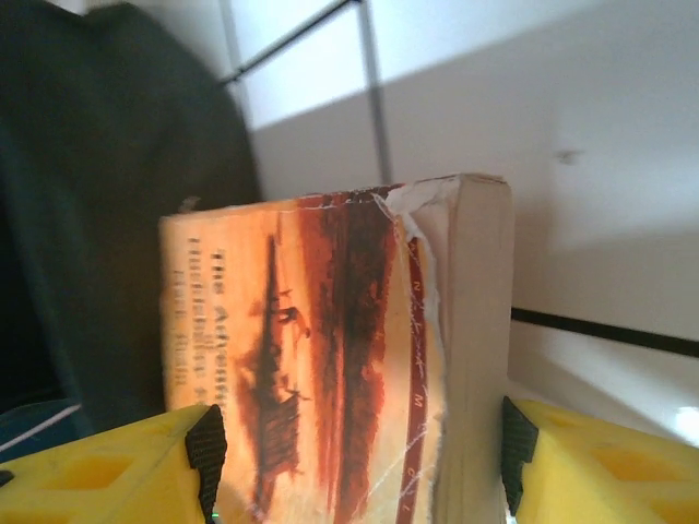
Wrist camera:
Question: I'd like to know which is nearer the camera: the point at (x=571, y=134) or the point at (x=180, y=202).
Answer: The point at (x=571, y=134).

Question: which one is more distant the point at (x=546, y=320) or the point at (x=200, y=266)
Answer: The point at (x=200, y=266).

Question: Please report the distance between the lens and the orange book at (x=328, y=360). Measure in cm.
Answer: About 10.8 centimeters.

Question: Is the point at (x=194, y=247) at less than 30 centimeters from the camera? Return a boolean.
Answer: True

Question: How distant is the orange book at (x=328, y=360) from the point at (x=546, y=320) in cm?
Answer: About 5.8 centimeters.

Question: What depth does the camera see the point at (x=676, y=195) at in cm?
Answer: About 8.3 centimeters.

